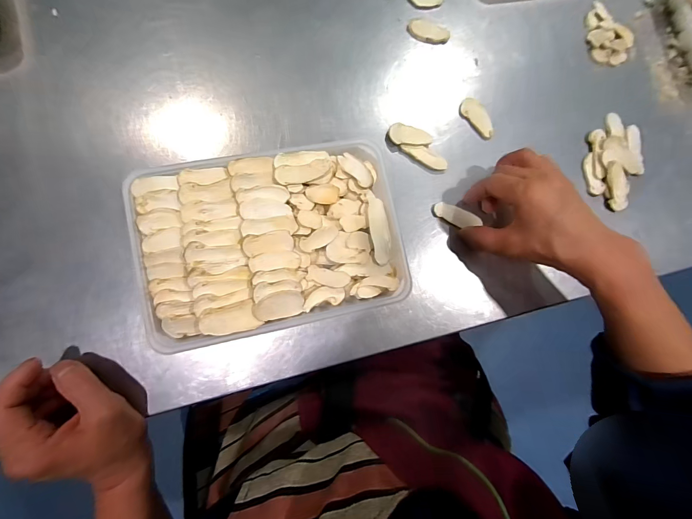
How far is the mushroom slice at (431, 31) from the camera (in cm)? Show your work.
Endpoints: (407, 24), (449, 39)
Physical size ≈ 4.9 cm
Size in the image = √((449 - 407)² + (39 - 24)²) = 45 px
Focal length ≈ 330 px
Depth = focal length × physical size / size in the image = 330 × 4.9 / 45 = 35.9 cm
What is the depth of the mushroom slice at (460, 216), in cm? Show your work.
Endpoints: (434, 204), (481, 225)
Physical size ≈ 5.4 cm
Size in the image = √((481 - 434)² + (225 - 204)²) = 51 px
Depth = focal length × physical size / size in the image = 330 × 5.4 / 51 = 34.9 cm
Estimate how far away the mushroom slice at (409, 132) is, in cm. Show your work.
Endpoints: (386, 136), (432, 137)
Physical size ≈ 4.8 cm
Size in the image = √((432 - 386)² + (137 - 136)²) = 46 px
Depth = focal length × physical size / size in the image = 330 × 4.8 / 46 = 34.4 cm
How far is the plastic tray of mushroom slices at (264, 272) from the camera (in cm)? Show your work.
Endpoints: (136, 267), (394, 212)
Physical size ≈ 24.3 cm
Size in the image = √((394 - 136)² + (267 - 212)²) = 264 px
Depth = focal length × physical size / size in the image = 330 × 24.3 / 264 = 30.4 cm
